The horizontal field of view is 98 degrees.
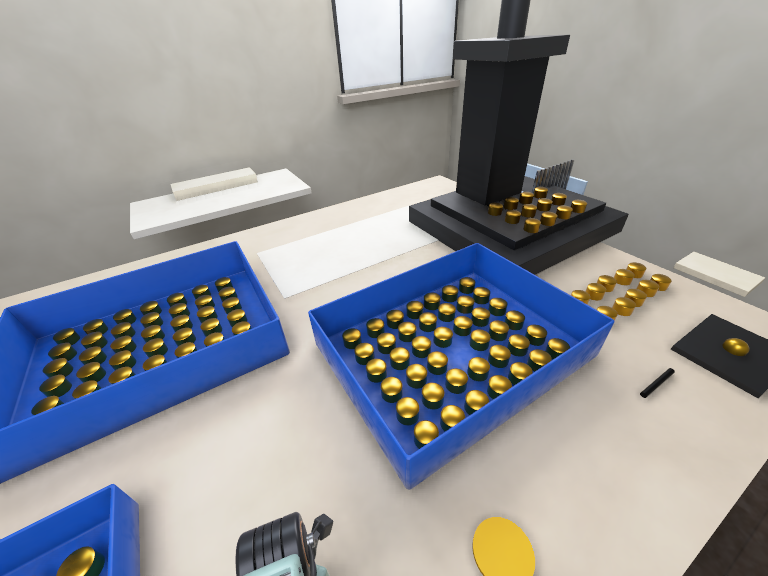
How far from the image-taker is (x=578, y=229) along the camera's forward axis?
4.576ft

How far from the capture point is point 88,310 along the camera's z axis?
1182mm

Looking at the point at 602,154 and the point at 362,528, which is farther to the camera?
the point at 602,154

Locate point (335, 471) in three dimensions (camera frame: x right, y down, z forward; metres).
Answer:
(-0.110, 0.416, 0.759)

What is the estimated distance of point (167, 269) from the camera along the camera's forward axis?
1.252 meters

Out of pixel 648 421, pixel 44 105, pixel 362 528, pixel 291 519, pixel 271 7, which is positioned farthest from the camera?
pixel 271 7

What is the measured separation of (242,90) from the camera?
222.3 cm

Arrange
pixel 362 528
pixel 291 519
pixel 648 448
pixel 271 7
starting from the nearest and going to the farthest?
pixel 291 519 → pixel 362 528 → pixel 648 448 → pixel 271 7

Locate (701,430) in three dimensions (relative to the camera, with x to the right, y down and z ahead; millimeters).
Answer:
(750, 337, 792)

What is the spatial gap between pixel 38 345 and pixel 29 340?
29 mm

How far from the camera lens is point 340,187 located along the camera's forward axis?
2.951m

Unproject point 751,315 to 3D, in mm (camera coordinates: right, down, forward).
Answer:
(1184, 89, 1080)

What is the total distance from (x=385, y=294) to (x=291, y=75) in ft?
6.655

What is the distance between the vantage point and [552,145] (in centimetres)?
244.8

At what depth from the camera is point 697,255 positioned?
131.7cm

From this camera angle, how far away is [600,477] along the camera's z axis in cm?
72.2

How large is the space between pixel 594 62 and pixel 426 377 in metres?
2.290

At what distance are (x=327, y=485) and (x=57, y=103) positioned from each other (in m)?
2.435

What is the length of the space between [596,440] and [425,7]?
3073mm

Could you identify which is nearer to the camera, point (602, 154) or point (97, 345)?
point (97, 345)

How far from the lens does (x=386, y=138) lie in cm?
294.8

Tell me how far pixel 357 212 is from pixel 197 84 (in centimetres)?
134.7

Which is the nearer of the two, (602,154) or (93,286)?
(93,286)
